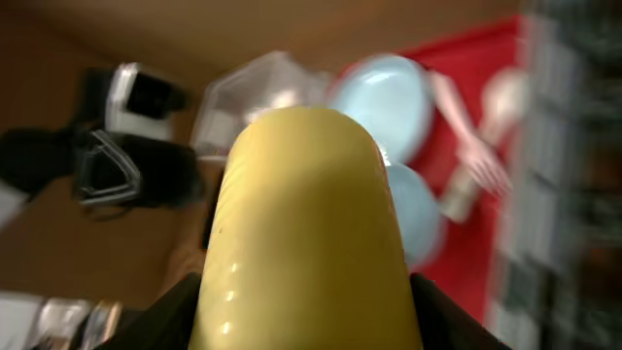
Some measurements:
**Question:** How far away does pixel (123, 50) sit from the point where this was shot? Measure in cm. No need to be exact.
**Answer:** 95 cm.

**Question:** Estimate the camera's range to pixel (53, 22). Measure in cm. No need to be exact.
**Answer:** 75 cm.

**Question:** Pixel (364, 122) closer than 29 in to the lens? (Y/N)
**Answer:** Y.

